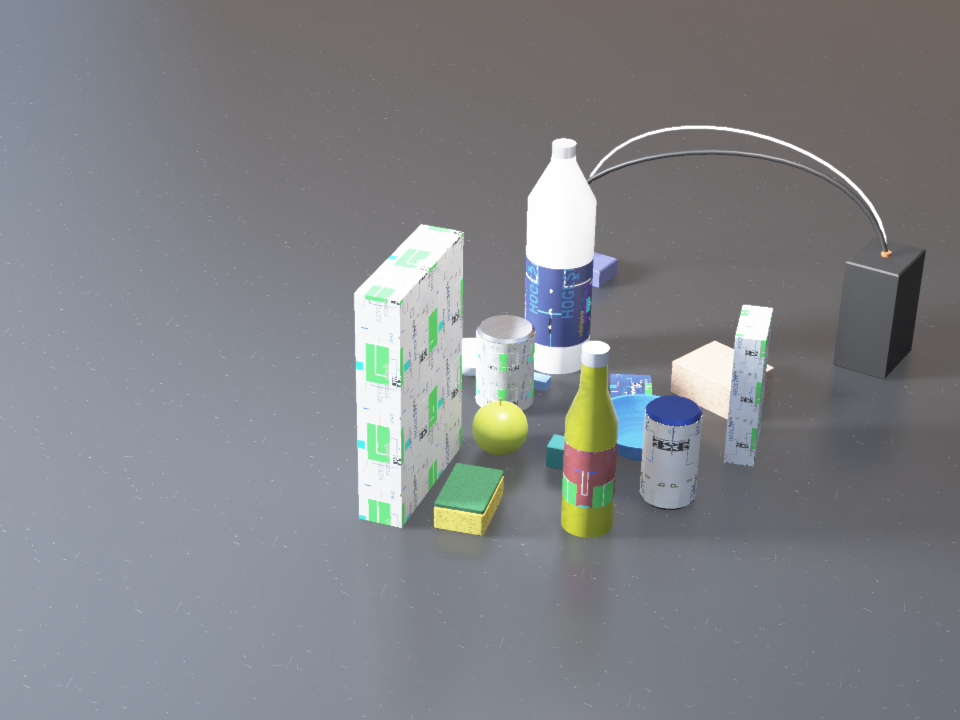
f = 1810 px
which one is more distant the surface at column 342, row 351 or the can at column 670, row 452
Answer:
The surface at column 342, row 351
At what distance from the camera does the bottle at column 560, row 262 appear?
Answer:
2.33 m
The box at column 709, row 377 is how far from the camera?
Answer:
2.31 m
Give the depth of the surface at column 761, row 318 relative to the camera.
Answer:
2.17 m
